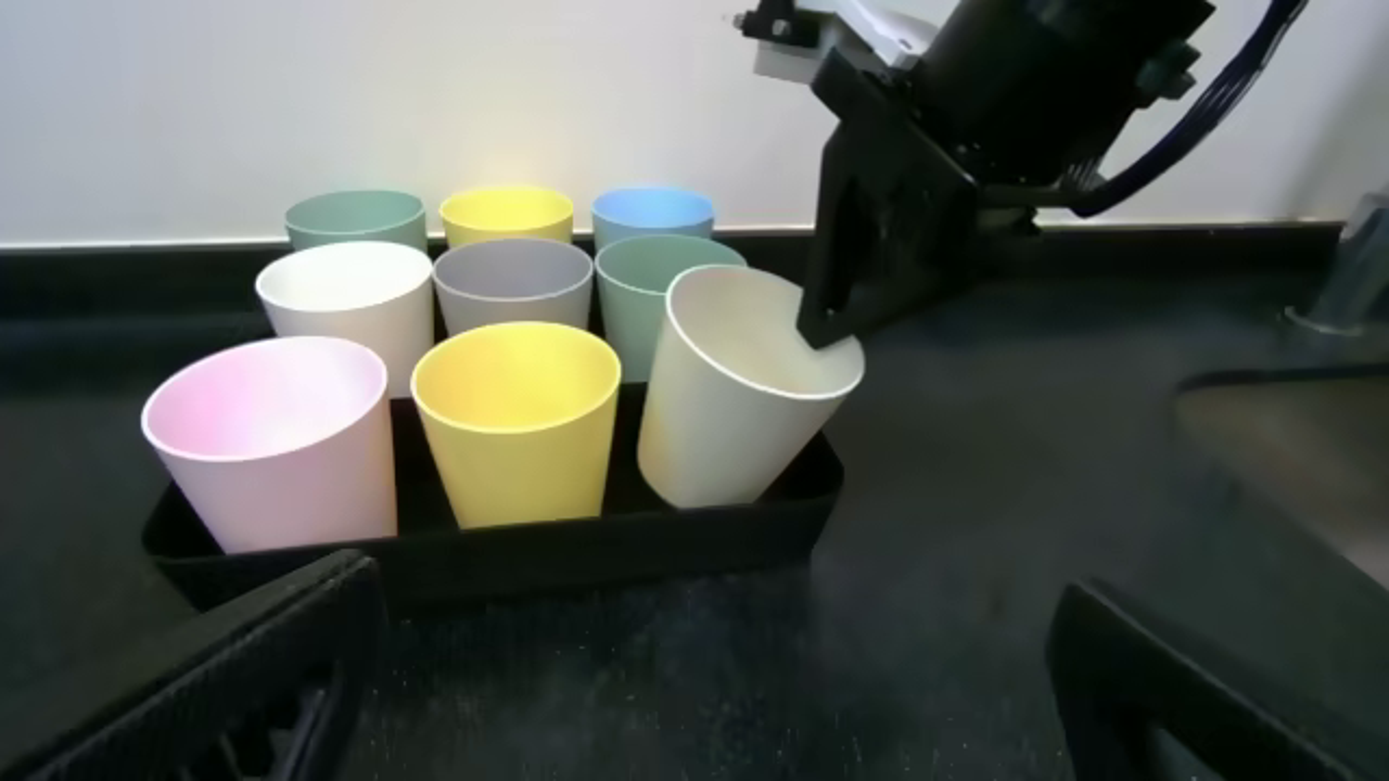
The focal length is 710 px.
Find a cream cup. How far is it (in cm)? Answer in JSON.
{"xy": [738, 413], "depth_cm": 24.7}
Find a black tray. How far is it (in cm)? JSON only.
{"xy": [650, 541], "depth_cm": 26.6}
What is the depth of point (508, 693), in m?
0.239
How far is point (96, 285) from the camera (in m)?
0.432
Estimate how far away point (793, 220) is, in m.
0.515
